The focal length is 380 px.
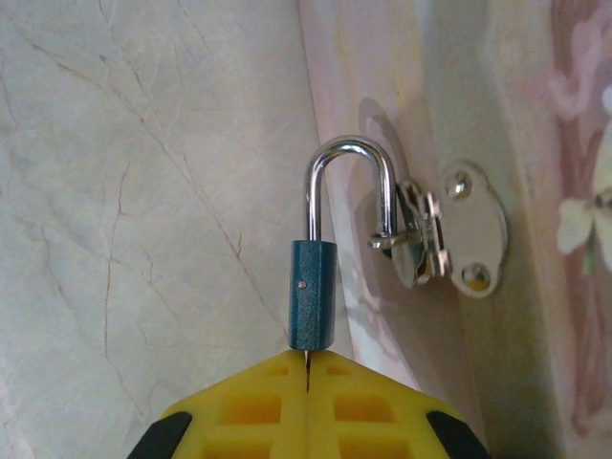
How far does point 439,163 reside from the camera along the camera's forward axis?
0.068m

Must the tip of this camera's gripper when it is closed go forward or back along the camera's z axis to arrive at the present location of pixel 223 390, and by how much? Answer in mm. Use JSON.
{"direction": "back", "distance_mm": 20}

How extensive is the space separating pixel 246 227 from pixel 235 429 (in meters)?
0.077

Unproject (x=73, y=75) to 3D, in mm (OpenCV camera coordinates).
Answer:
(-72, -49, 117)

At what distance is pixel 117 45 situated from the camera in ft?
0.397

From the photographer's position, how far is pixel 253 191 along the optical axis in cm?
13.1

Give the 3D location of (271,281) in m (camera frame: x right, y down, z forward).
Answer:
(-0.011, 0.018, 0.131)

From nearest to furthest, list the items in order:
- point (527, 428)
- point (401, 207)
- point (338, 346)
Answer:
1. point (527, 428)
2. point (401, 207)
3. point (338, 346)

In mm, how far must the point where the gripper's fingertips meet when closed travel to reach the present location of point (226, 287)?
46

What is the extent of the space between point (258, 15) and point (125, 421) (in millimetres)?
144

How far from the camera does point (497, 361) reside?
6.3 centimetres

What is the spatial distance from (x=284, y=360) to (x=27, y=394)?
3.27 inches

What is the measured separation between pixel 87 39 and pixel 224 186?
0.063m

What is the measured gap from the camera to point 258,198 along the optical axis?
131 mm

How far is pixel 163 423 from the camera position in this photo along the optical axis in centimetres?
6.2

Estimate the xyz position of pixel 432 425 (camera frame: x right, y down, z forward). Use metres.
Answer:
(0.021, 0.031, 0.060)

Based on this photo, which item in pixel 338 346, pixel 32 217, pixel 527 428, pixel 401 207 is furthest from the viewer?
pixel 338 346

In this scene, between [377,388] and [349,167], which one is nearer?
[377,388]

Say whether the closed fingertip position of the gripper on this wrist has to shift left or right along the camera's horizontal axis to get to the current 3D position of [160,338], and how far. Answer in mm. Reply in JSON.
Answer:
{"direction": "left", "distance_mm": 47}

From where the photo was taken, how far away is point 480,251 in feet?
0.199

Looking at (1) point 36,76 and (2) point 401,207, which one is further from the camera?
(1) point 36,76

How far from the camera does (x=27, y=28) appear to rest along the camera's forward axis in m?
0.114

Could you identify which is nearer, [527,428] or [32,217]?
[527,428]

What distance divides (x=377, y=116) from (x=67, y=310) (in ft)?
0.348

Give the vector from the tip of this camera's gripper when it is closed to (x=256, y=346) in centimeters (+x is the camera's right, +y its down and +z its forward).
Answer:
(-1.7, 0.5, 3.6)

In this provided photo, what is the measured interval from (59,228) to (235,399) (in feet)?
0.268

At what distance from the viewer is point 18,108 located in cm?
11.3
